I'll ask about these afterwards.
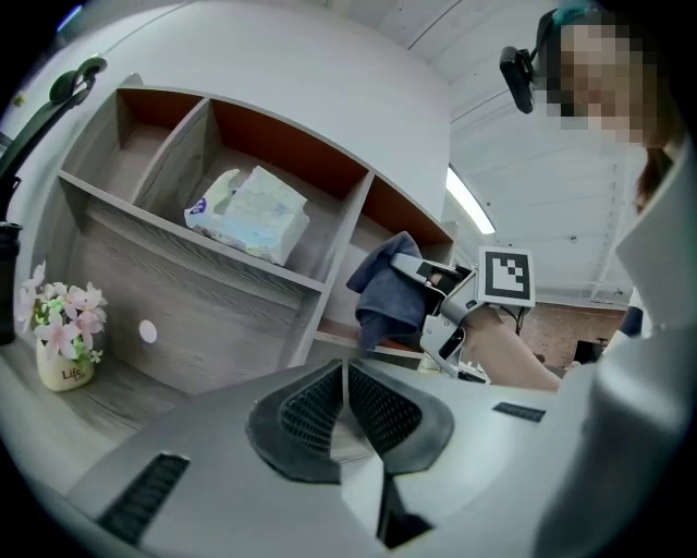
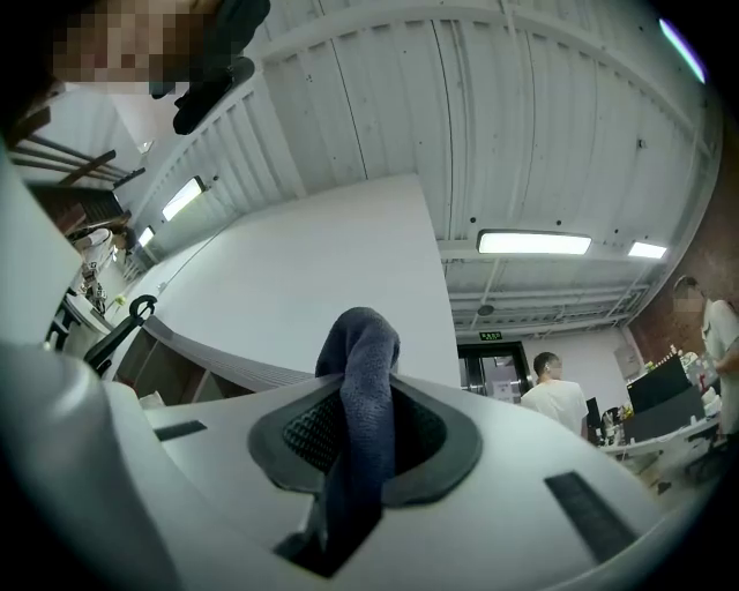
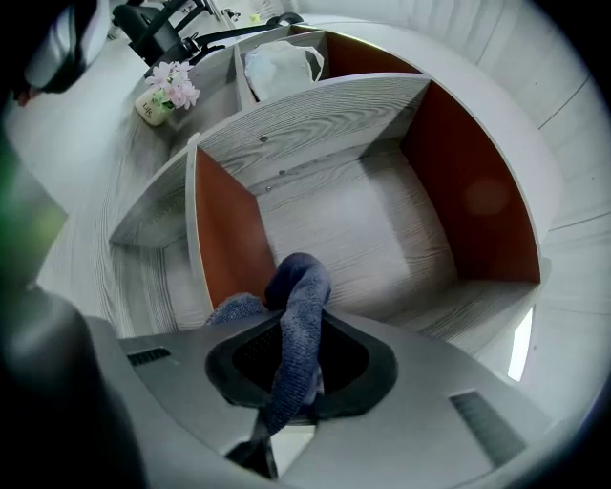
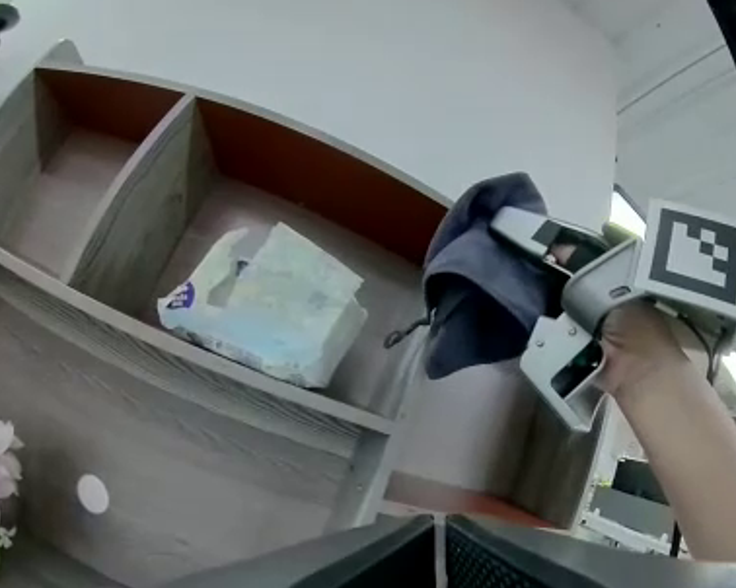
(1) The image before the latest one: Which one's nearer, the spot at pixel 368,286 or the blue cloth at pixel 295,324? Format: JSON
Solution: {"answer": "blue cloth at pixel 295,324"}
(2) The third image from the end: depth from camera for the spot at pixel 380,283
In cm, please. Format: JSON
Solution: {"answer_cm": 42.7}
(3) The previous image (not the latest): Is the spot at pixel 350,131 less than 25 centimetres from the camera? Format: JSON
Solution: {"answer": true}
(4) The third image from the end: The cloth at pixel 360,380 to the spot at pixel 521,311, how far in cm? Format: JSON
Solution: {"answer_cm": 310.6}
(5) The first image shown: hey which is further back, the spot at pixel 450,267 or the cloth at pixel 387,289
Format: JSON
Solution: {"answer": "cloth at pixel 387,289"}
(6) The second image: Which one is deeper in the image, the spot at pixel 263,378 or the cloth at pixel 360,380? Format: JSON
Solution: {"answer": "spot at pixel 263,378"}
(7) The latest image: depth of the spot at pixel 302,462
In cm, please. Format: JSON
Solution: {"answer_cm": 30.6}
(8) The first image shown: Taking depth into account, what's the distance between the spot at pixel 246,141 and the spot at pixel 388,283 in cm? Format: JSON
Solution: {"answer_cm": 37.2}
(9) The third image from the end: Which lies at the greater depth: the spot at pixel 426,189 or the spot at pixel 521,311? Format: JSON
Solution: {"answer": "spot at pixel 521,311"}
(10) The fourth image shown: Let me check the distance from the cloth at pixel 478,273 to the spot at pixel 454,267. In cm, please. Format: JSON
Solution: {"answer_cm": 1.9}
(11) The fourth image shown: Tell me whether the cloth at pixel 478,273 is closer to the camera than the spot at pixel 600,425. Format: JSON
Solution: {"answer": true}
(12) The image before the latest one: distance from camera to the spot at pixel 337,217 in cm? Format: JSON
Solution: {"answer_cm": 20.6}
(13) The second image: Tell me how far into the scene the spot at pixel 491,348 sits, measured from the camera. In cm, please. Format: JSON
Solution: {"answer_cm": 257.6}
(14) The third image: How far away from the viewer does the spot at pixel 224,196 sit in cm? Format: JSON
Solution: {"answer_cm": 13.8}
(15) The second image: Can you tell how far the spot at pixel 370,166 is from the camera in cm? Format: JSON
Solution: {"answer_cm": 132.6}
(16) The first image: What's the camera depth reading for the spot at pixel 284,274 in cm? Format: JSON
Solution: {"answer_cm": 20.1}
